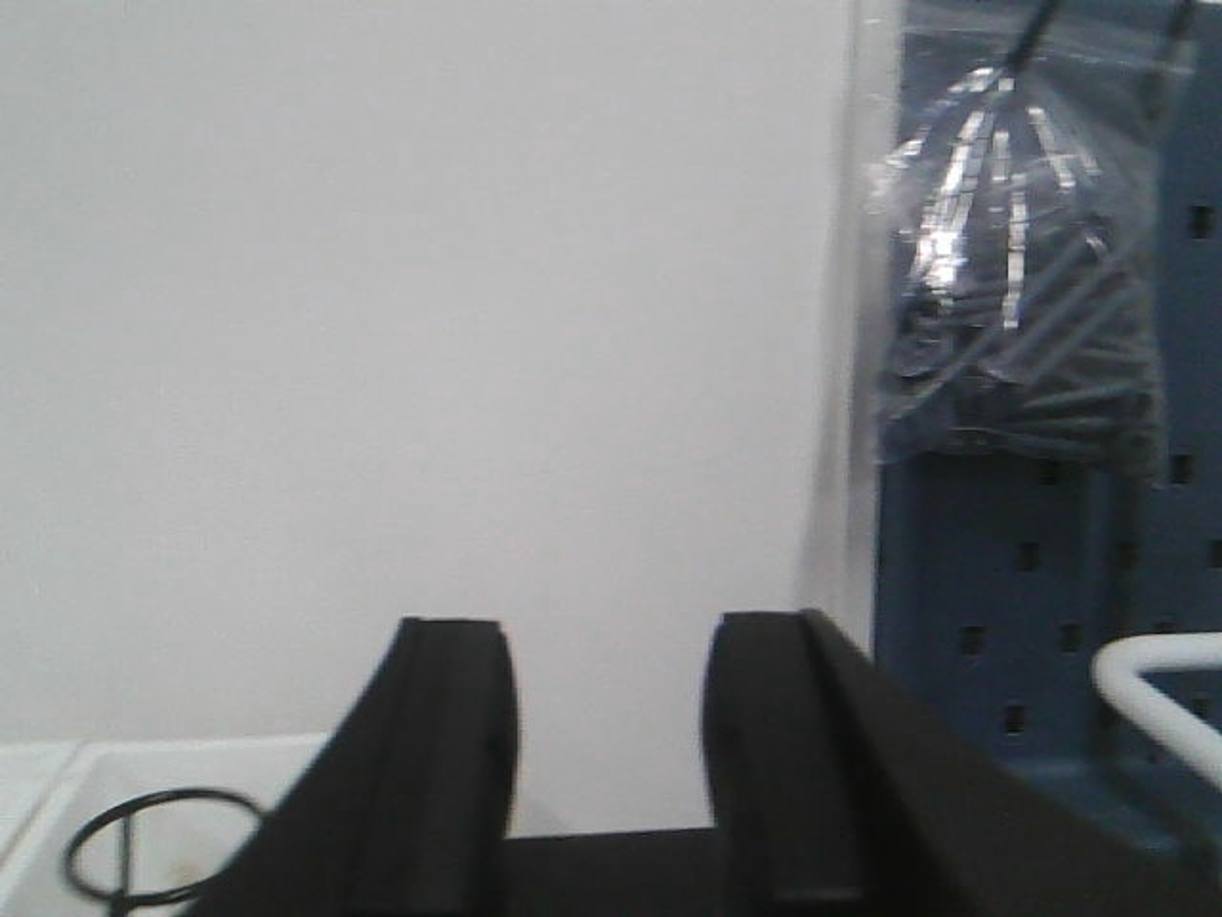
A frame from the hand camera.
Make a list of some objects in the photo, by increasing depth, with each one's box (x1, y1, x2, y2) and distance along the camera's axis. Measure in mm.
- white curved tube: [1092, 632, 1222, 791], 465 mm
- white plastic tray: [0, 741, 80, 867], 512 mm
- clear plastic bag: [873, 0, 1193, 480], 551 mm
- blue pegboard: [874, 6, 1222, 875], 622 mm

